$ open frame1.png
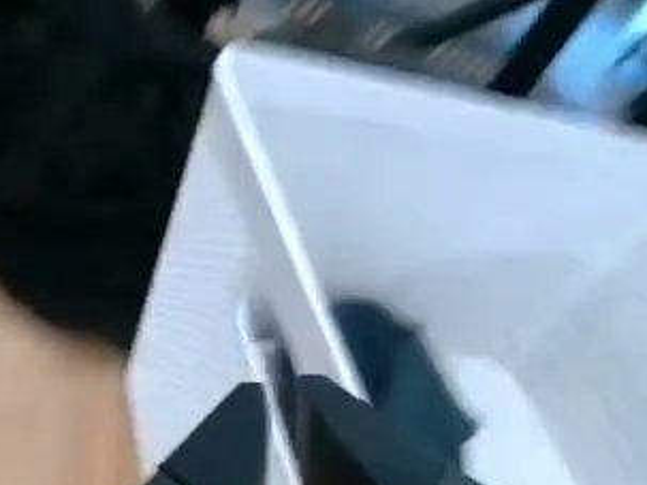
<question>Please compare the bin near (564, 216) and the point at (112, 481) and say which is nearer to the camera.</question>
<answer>the point at (112, 481)</answer>
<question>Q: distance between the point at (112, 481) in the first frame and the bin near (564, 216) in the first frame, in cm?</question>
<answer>~34.1 cm</answer>
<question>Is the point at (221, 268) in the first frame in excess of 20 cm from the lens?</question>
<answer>yes</answer>
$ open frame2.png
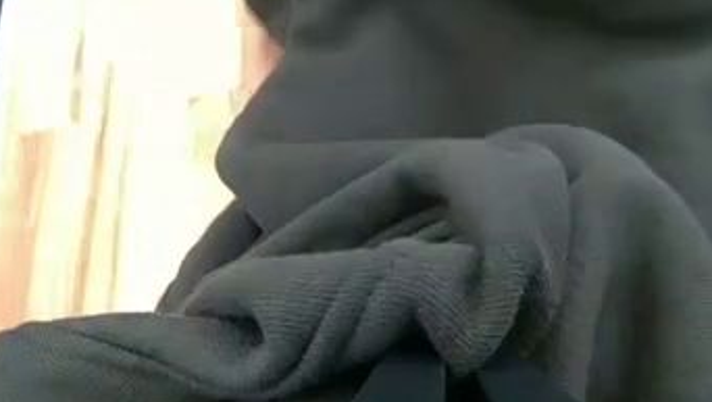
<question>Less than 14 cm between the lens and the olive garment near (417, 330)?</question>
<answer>yes</answer>
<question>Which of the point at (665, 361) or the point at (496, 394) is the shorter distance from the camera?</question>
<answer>the point at (496, 394)</answer>
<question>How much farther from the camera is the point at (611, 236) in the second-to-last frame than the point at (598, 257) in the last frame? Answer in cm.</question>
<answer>41.5 cm</answer>
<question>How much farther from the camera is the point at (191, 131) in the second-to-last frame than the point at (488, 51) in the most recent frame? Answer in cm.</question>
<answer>32.3 cm</answer>
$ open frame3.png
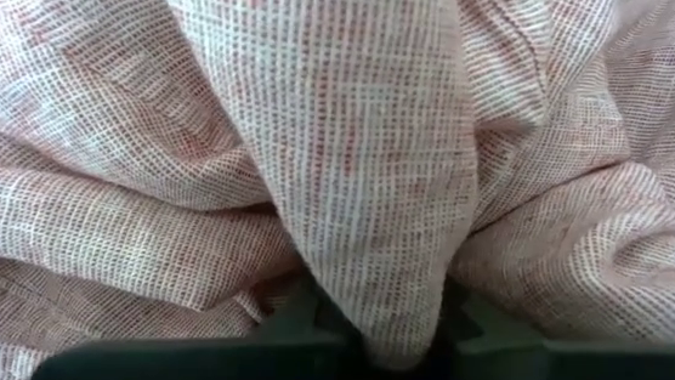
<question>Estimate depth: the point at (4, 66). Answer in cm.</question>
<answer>~7.7 cm</answer>
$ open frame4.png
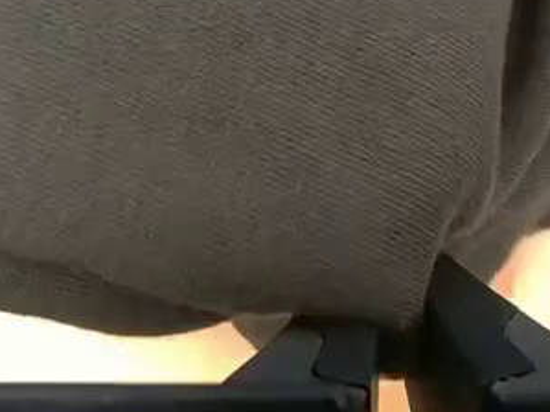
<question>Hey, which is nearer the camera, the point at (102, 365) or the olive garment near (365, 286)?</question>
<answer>the olive garment near (365, 286)</answer>
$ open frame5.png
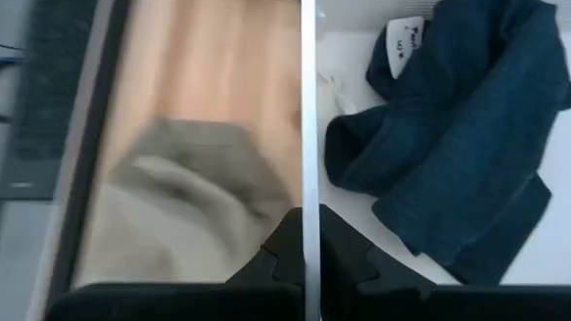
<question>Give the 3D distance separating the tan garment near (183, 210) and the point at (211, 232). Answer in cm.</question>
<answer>~3.5 cm</answer>
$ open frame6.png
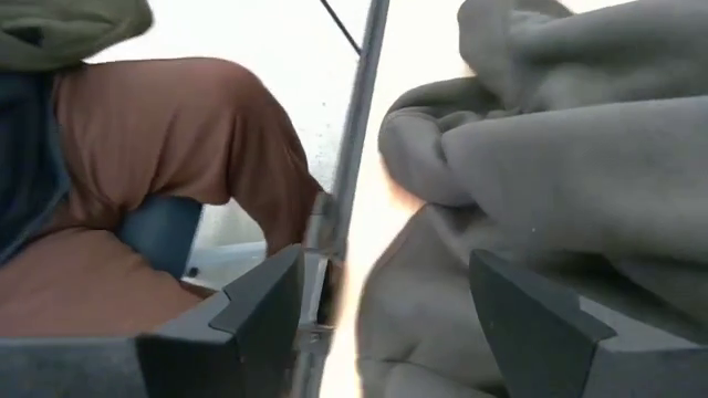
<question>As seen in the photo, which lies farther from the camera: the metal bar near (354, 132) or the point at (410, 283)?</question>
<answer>the metal bar near (354, 132)</answer>
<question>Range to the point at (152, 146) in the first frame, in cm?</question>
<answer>~49.3 cm</answer>
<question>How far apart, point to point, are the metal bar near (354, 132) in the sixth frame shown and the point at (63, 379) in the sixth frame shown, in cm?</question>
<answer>~27.0 cm</answer>
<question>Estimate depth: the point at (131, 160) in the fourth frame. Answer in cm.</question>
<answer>~8.4 cm</answer>
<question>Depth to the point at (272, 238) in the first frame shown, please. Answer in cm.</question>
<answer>~24.8 cm</answer>
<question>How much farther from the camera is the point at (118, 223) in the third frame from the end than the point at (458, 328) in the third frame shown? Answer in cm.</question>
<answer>2.2 cm</answer>
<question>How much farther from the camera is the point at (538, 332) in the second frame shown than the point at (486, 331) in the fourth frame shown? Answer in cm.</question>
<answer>3.4 cm</answer>
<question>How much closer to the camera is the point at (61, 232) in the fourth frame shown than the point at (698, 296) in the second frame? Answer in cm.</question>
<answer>2.7 cm</answer>
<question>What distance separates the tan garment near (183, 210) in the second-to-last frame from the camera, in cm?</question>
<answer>~28.9 cm</answer>
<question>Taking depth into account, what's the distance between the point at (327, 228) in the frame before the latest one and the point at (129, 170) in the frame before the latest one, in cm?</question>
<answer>~27.4 cm</answer>
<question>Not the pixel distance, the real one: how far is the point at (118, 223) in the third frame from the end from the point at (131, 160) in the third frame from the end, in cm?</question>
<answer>~0.9 cm</answer>
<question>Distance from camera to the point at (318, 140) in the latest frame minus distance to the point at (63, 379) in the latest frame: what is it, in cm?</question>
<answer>~110.4 cm</answer>
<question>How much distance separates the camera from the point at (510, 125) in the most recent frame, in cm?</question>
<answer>~16.3 cm</answer>
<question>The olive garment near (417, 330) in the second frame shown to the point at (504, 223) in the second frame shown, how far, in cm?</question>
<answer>~2.1 cm</answer>
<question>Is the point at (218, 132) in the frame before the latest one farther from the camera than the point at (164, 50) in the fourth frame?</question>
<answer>yes</answer>
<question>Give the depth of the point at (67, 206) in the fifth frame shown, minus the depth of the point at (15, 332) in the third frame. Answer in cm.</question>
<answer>24.0 cm</answer>
